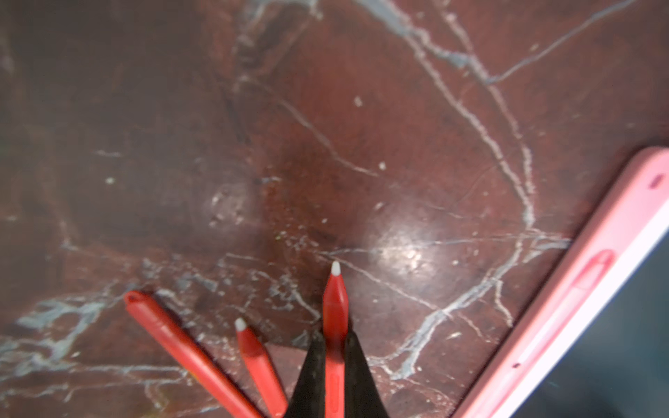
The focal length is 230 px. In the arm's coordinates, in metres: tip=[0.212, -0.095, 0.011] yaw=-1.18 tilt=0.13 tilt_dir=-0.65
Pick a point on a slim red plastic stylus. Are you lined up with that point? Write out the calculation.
Slim red plastic stylus: at (335, 300)
Going straight down, the gripper lands at: (334, 340)
Error right in the picture ≈ -0.001 m
Error up in the picture ≈ 0.022 m
Picture right, in the arm's axes = (cos(yaw), sin(yaw)) = (cos(-1.18), sin(-1.18)) = (0.381, -0.925)
Picture up, in the arm's axes = (-sin(yaw), cos(yaw)) = (0.925, 0.381)
Move = error right · picture right + error up · picture up = -0.001 · (0.381, -0.925) + 0.022 · (0.925, 0.381) = (0.020, 0.009) m
Target = tip + move = (0.212, -0.095) + (0.020, 0.009) = (0.232, -0.086) m
Distance to move = √(0.020² + 0.009²) = 0.022 m
Lined up (within 0.02 m)? 0.022 ≥ 0.02, so no
